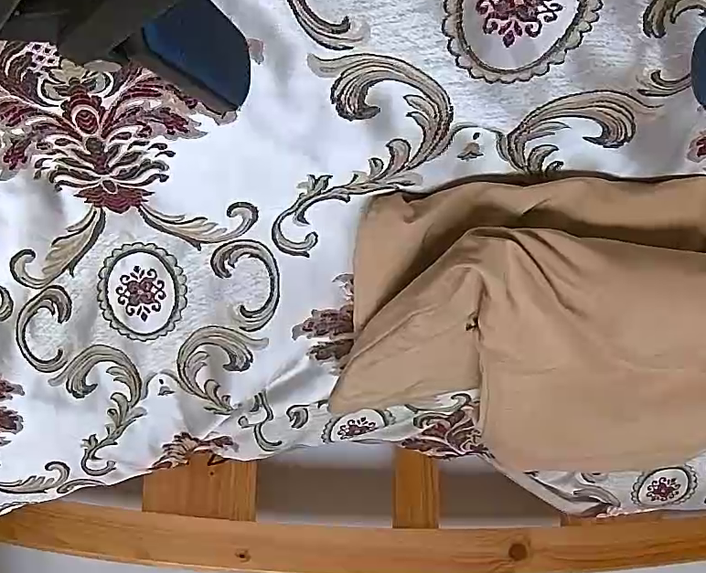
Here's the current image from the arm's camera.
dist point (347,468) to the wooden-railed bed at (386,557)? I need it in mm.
~103 millimeters
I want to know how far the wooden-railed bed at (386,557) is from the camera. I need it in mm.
~648 millimeters
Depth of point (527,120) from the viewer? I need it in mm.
~307 millimeters
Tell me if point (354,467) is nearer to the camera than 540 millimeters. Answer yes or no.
No
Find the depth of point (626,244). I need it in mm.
~332 millimeters
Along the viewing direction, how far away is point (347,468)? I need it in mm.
~700 millimeters
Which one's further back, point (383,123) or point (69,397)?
Point (69,397)
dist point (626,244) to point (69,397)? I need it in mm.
~401 millimeters
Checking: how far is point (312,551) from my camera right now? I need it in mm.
~643 millimeters
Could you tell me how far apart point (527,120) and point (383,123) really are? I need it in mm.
~68 millimeters
